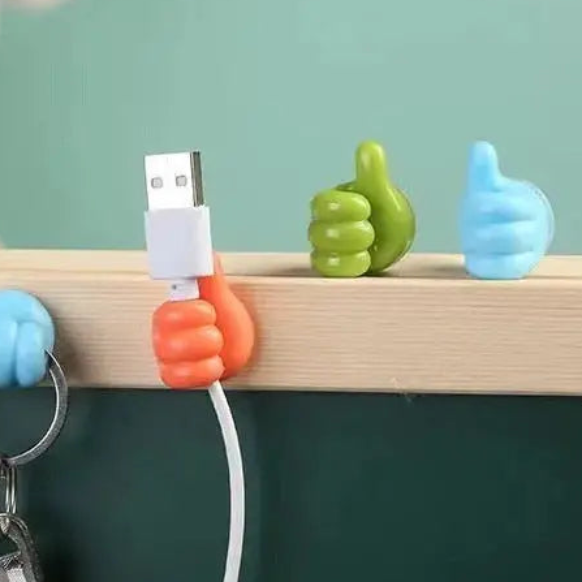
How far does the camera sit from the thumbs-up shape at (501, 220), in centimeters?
Approx. 43.4 centimeters
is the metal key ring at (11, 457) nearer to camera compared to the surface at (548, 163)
Yes
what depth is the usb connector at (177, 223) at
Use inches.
Approx. 16.3 inches
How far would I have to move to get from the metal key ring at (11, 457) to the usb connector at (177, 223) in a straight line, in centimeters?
Approx. 6.7 centimeters
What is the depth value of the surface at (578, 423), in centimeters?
Approx. 42.7 centimeters
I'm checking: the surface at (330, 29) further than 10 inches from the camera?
Yes
